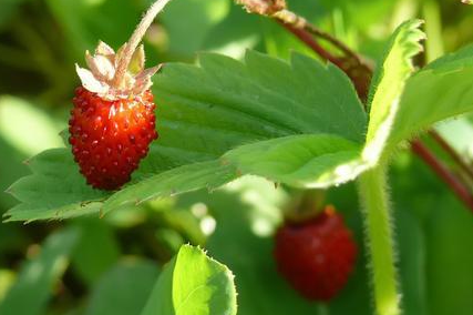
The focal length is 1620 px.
- required jaw opening for the wild strawberry @ x=112, y=115: 1 cm
- the serrated leaf @ x=208, y=132 major axis length: 5 cm
- depth of the strawberry calyx: 20 cm
- max dimension of the wild strawberry @ x=112, y=115: 2 cm
